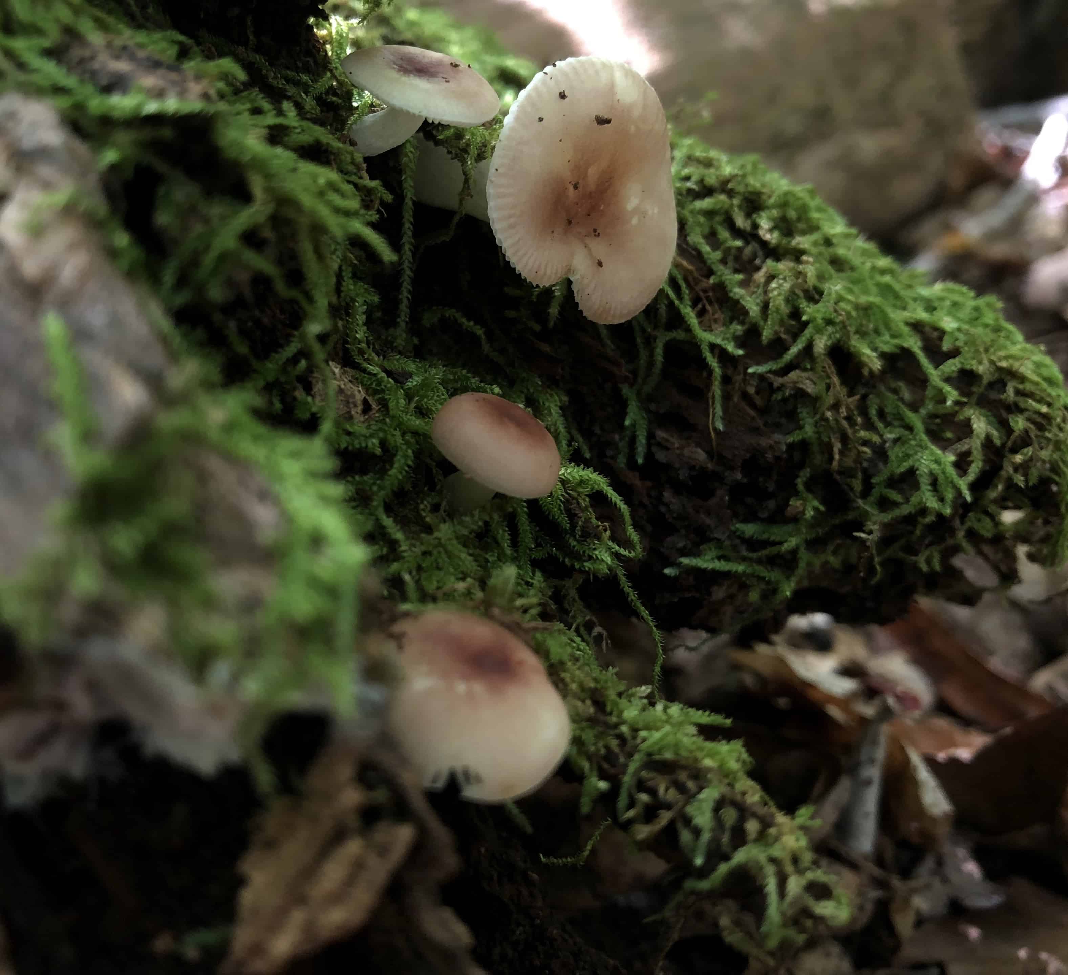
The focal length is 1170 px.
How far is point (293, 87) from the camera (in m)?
0.20
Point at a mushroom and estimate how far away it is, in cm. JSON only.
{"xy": [586, 187], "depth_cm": 20.4}
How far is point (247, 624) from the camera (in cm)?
12.4
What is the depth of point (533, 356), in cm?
22.4
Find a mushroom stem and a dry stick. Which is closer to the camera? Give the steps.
Mushroom stem: pixel (449, 180), depth ≈ 21.3 cm
Dry stick: pixel (865, 788), depth ≈ 26.1 cm
Comparison: 21.3 < 26.1
Closer to the camera: mushroom stem
